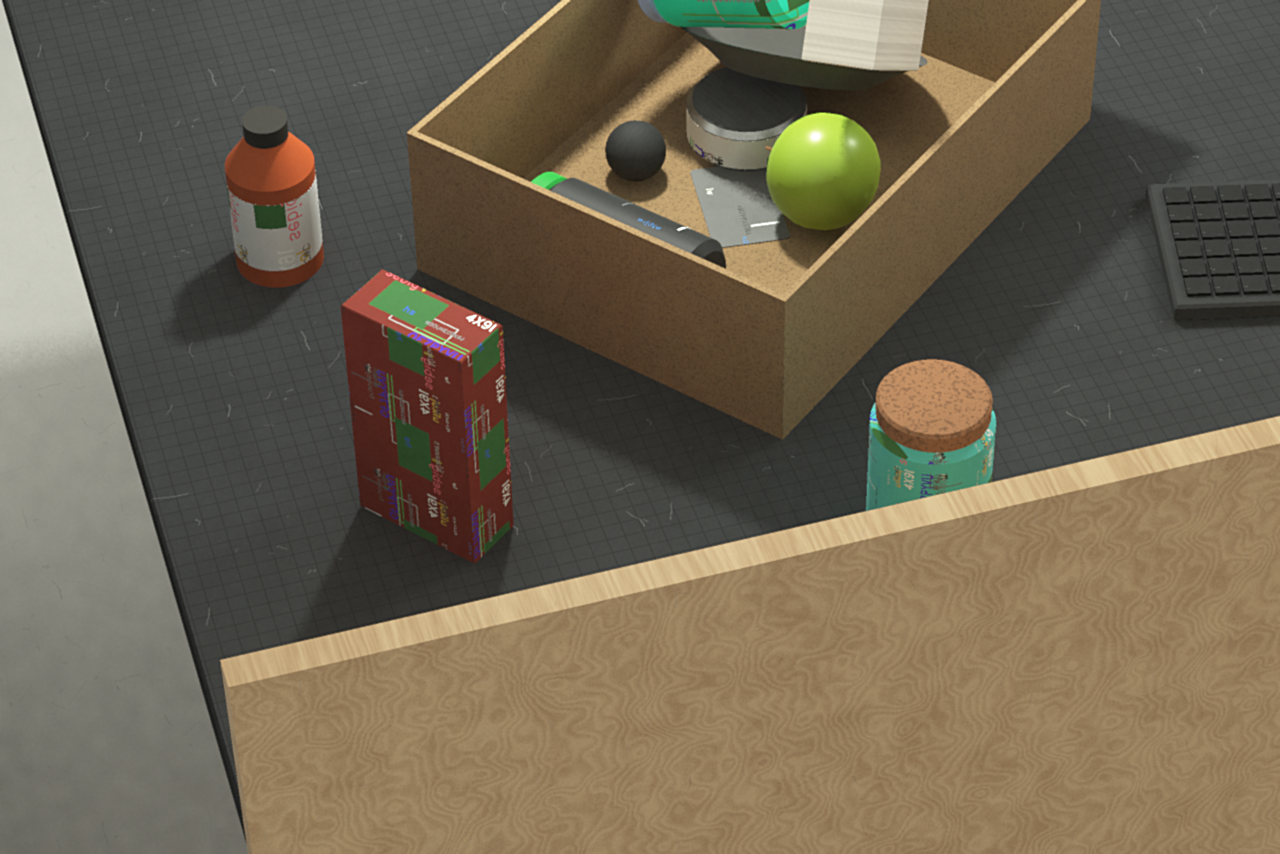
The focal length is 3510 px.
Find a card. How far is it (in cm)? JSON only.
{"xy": [738, 206], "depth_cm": 244.9}
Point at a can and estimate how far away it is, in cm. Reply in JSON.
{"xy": [740, 117], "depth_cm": 246.4}
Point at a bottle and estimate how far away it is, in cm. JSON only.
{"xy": [273, 202], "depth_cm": 234.8}
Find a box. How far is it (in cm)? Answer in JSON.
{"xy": [429, 414], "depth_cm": 213.9}
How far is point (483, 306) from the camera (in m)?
2.38
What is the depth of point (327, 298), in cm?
239.1
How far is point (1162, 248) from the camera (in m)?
2.40
